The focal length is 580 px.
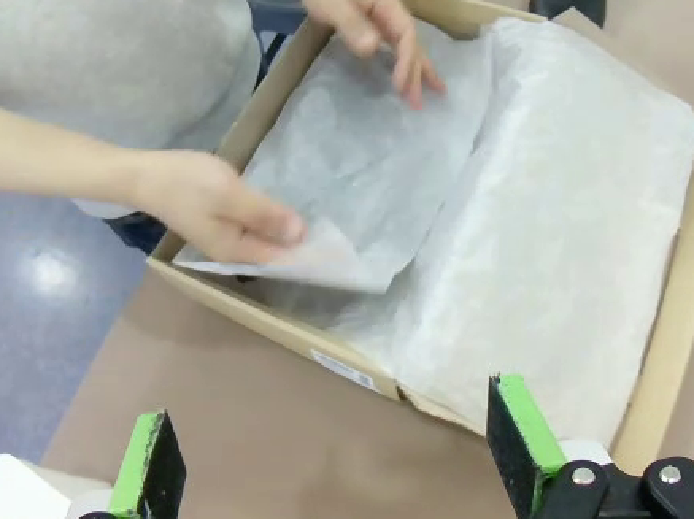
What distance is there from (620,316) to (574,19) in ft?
0.840

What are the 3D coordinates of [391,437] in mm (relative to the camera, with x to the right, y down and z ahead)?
(38, 149, 468)

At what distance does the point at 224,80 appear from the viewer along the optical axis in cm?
62.9

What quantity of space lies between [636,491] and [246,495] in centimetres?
43.0

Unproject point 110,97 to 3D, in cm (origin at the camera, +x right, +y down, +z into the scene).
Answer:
(-23.0, -15.6, 51.5)

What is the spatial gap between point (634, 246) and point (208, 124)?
486 mm

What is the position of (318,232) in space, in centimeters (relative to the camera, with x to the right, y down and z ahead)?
(-2.1, -2.0, 42.6)

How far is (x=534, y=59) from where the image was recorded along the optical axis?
43.5cm

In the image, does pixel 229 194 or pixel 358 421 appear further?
pixel 358 421

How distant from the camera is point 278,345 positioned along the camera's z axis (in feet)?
1.685

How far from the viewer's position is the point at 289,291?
0.510 metres

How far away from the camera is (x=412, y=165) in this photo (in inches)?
18.33

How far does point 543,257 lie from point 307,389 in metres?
0.229

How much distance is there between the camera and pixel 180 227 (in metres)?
0.390

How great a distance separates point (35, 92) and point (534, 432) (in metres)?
0.513

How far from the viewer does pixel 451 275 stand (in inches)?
15.02

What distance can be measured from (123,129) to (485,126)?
365mm

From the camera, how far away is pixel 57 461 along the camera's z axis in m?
0.505

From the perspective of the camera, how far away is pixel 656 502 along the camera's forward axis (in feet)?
0.287

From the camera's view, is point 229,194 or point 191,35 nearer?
point 229,194

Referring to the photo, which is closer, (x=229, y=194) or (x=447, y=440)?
(x=229, y=194)
